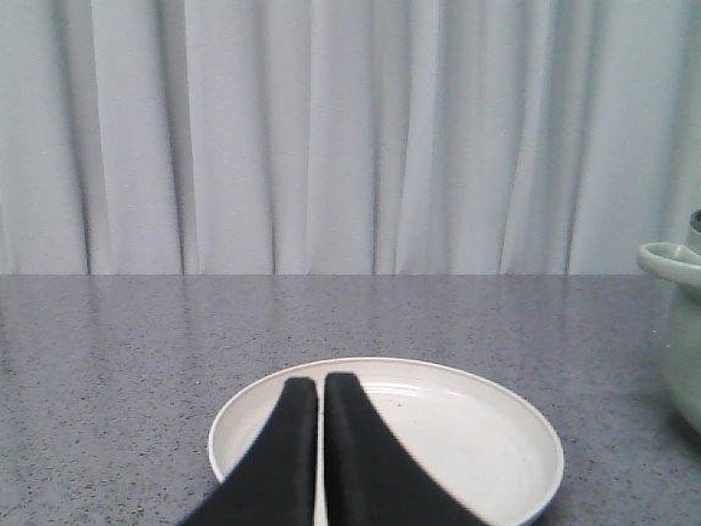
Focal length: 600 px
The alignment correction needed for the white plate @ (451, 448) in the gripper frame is 8.3 cm to the right and 16.3 cm down.
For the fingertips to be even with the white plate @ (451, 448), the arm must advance 19.2 cm.
